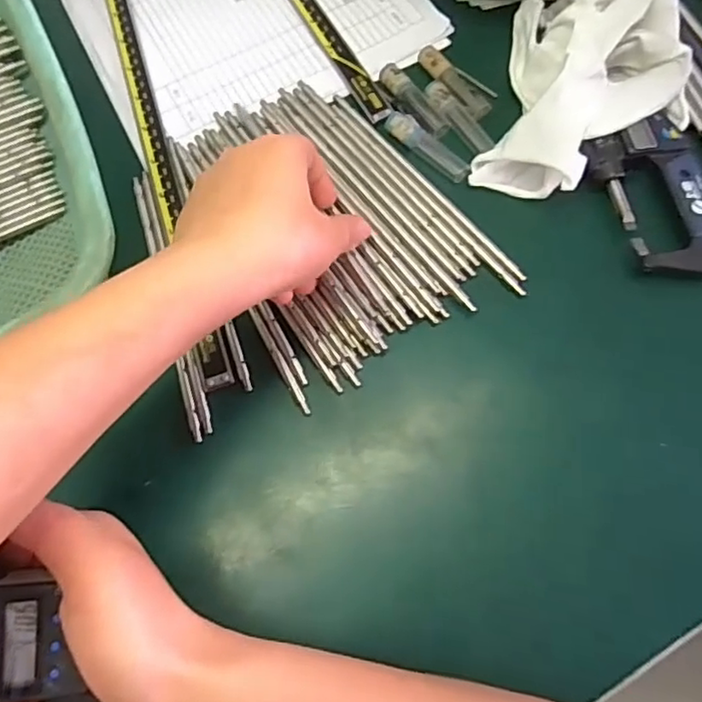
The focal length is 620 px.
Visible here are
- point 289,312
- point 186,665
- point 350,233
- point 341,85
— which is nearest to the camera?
point 186,665

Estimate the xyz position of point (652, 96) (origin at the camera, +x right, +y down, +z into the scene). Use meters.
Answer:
(0.169, -0.146, 0.344)

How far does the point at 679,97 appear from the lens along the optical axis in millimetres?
355

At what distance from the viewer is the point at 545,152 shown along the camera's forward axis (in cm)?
32.3

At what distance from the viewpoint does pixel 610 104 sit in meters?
0.334

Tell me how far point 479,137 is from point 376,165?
6.4 centimetres

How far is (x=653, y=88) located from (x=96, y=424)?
0.339 meters

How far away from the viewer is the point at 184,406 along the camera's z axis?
317mm

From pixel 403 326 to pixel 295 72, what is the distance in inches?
7.26

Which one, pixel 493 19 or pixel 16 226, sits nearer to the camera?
pixel 16 226

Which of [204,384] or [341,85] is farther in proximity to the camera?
[341,85]

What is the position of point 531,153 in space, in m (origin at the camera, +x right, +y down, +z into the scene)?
(0.096, -0.109, 0.328)

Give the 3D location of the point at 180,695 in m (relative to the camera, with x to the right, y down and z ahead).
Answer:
(-0.059, 0.114, 0.224)

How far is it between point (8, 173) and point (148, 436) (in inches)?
7.25

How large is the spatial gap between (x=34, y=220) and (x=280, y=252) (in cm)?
19.5

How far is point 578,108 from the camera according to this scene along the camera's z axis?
31.9 cm

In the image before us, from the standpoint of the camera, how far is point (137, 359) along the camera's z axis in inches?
7.98

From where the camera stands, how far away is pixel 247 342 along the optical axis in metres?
0.328

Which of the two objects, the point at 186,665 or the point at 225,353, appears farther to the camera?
the point at 225,353

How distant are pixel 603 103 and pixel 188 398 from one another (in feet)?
0.894

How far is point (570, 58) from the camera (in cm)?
32.3

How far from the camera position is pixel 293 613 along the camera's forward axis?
0.334 m

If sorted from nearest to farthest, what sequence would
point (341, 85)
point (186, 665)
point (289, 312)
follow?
point (186, 665) < point (289, 312) < point (341, 85)
